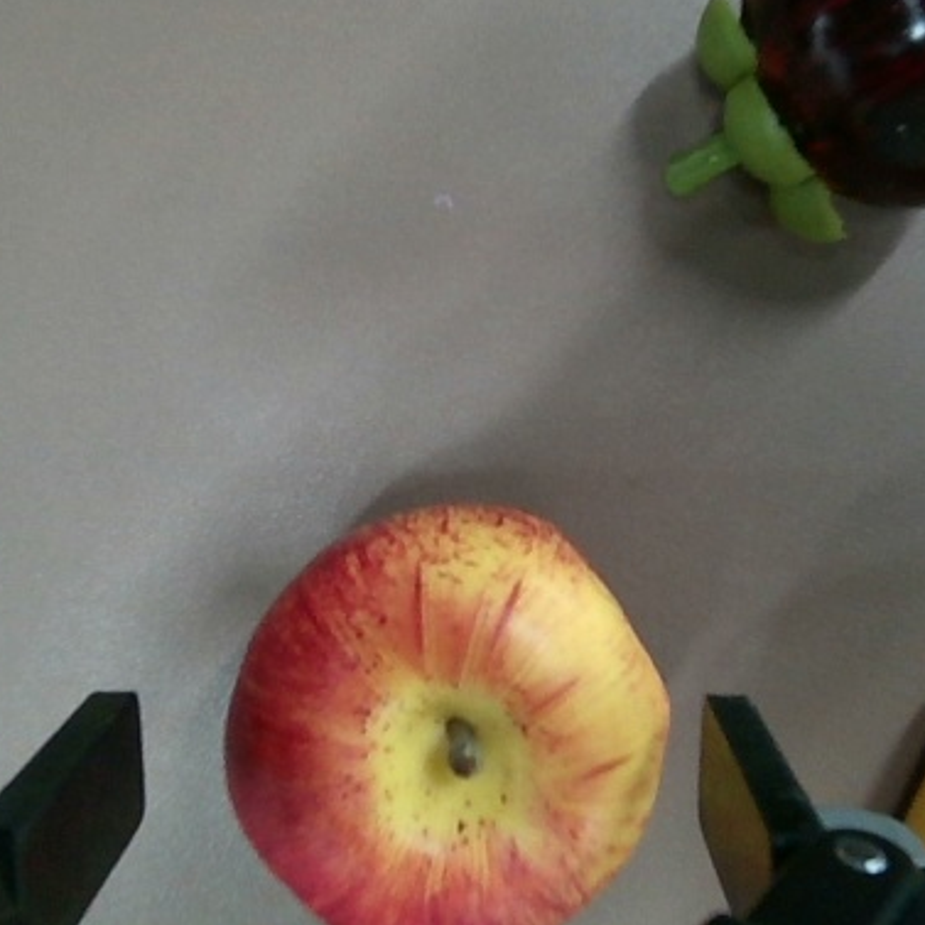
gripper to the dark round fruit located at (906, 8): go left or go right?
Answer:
right
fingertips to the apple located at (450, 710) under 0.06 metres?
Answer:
Yes.
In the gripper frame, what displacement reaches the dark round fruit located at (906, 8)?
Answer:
0.082 metres right, 0.127 metres up and 0.007 metres forward.
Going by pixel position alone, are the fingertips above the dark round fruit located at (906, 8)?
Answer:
No.
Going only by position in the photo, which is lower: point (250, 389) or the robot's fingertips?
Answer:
The robot's fingertips.
